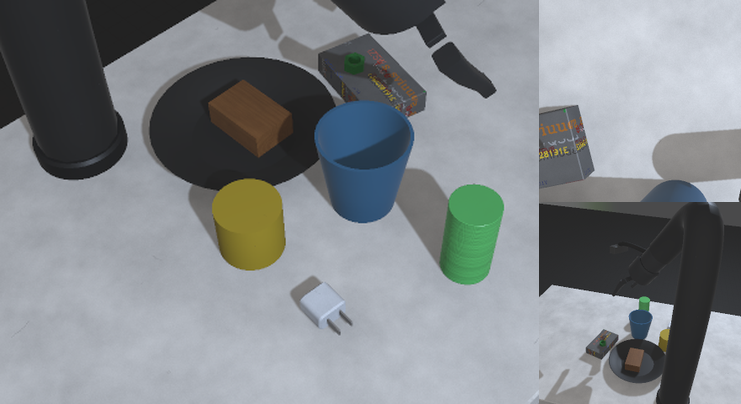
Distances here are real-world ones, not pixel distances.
Prompt: Please estimate how far the spot at column 697, row 120 lies from the spot at column 637, row 157.
Response: Around 62 mm, point to point.

Prompt: Distance of the spot at column 595, row 34 from camera < 500 mm?
Response: Yes

Prompt: What's the depth to the spot at column 697, row 120?
Response: Close to 268 mm.

